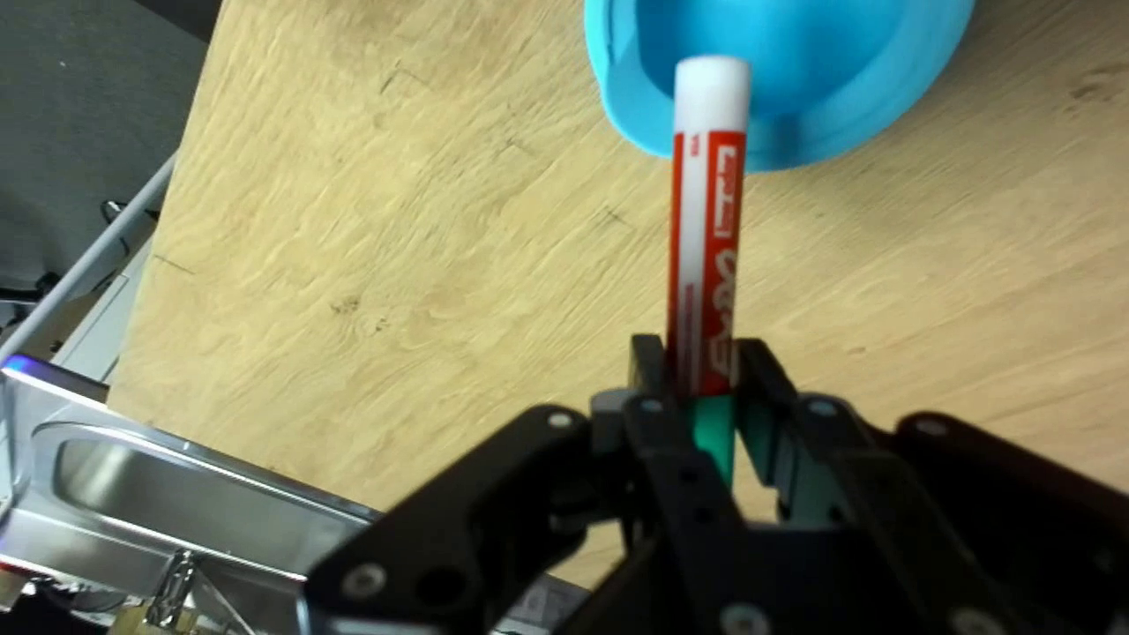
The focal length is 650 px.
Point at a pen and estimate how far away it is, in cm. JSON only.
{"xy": [706, 238], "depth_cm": 15.2}
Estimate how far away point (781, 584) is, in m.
0.078
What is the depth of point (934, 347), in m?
0.352
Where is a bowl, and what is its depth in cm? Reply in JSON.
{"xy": [847, 132], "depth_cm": 18.7}
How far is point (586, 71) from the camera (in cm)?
27.4
